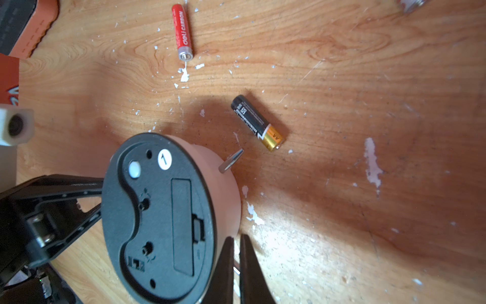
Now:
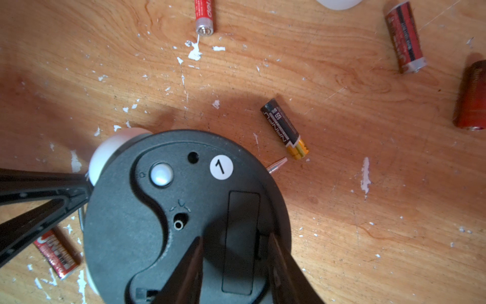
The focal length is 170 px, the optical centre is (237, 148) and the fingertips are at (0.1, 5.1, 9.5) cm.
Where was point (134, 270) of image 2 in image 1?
[124, 240]
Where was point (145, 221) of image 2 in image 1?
[126, 204]
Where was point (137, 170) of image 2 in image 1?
[123, 168]
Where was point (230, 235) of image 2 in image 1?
[174, 217]
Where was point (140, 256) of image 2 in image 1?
[125, 229]
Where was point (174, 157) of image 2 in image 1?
[139, 155]
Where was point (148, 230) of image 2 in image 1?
[128, 210]
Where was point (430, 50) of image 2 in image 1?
out of view
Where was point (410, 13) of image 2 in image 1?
out of view
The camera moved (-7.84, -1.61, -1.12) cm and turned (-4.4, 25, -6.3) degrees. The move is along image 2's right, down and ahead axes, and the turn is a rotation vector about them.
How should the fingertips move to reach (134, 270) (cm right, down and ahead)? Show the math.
Same point in image 1: (124, 240)
Lens distortion: small
Corrected for the turn = (124, 240) rotated by (4.4, -25, 6.3) degrees = (-47, 247)
Disparity in x = -47 - 134 = -181 px
Pixels from centre = -47 - 237 = -284 px
Depth = (focal length * move right - pixels from centre * move ahead) / disparity = (170 * (-7.84) - (-284) * (-1.12)) / (-181) = (-1332.8 - 318.08) / (-181) = -1650.88 / (-181) = 9.1 cm
Right of the camera ≈ -5.5 cm
Down from the camera ≈ 6.1 cm
Offset = (right, down, depth) - fingertips = (-5.5, 6.1, 9.1) - (0.1, 5.1, 9.5) = (-5.6, 1.0, -0.4) cm
If I closed now, would that point be between the fingertips? no
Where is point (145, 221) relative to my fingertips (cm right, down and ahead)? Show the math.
Same point in image 1: (126, 204)
Lens distortion: small
Corrected for the turn = (126, 204) rotated by (4.4, -25, 6.3) degrees = (-40, 193)
Disparity in x = -40 - 145 = -185 px
Pixels from centre = -40 - 237 = -277 px
Depth = (focal length * move right - pixels from centre * move ahead) / disparity = (170 * (-7.84) - (-277) * (-1.12)) / (-185) = (-1332.8 - 310.24) / (-185) = -1643.04 / (-185) = 8.9 cm
Right of the camera ≈ -4.8 cm
Down from the camera ≈ 3.6 cm
Offset = (right, down, depth) - fingertips = (-4.8, 3.6, 8.9) - (0.1, 5.1, 9.5) = (-4.9, -1.5, -0.6) cm
If I closed now, would that point be between the fingertips? maybe
